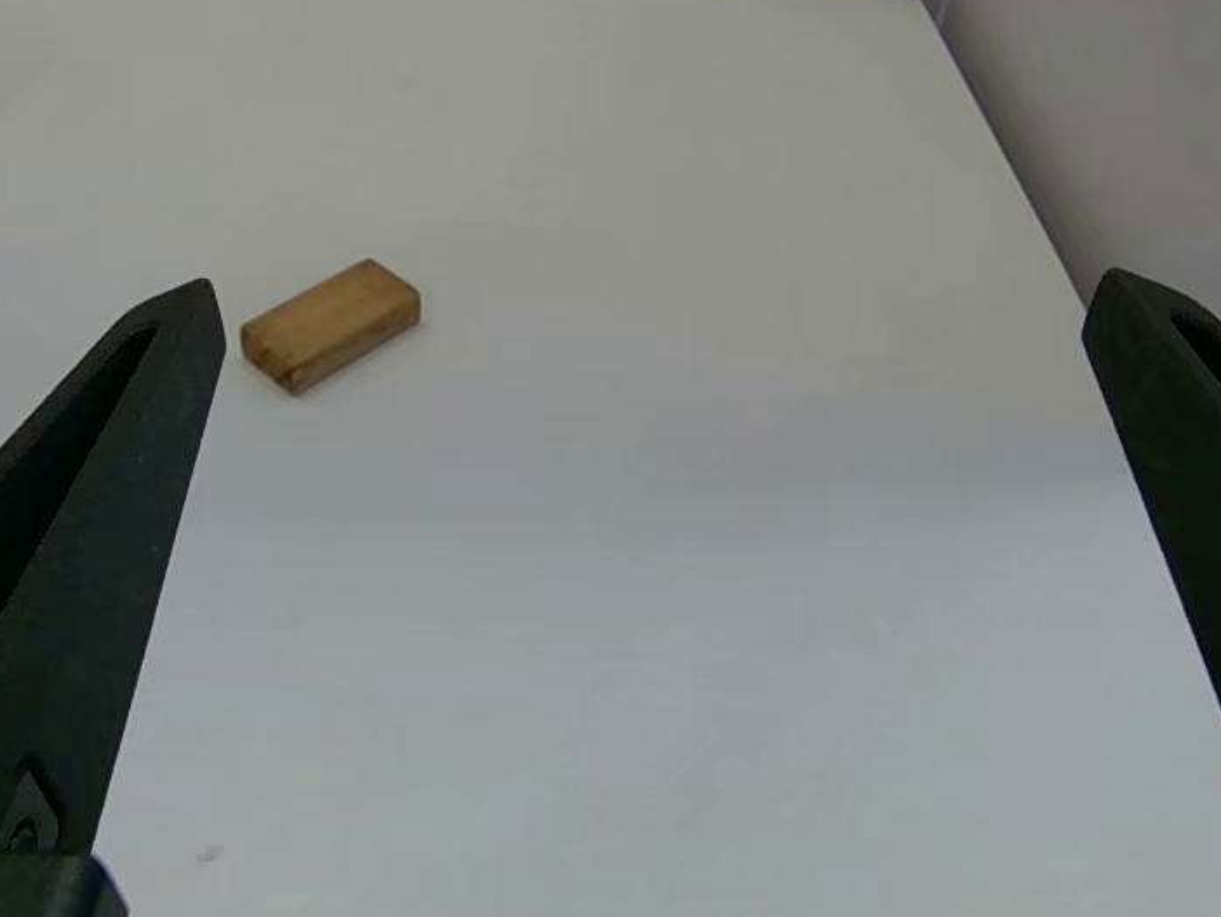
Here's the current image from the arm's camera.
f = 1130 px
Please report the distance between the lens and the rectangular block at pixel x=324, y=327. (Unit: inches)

Approximately 15.4 inches

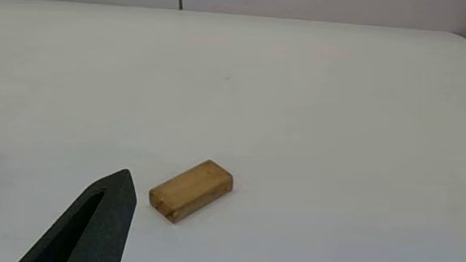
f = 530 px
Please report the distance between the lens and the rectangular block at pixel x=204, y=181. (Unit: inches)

Approximately 15.8 inches

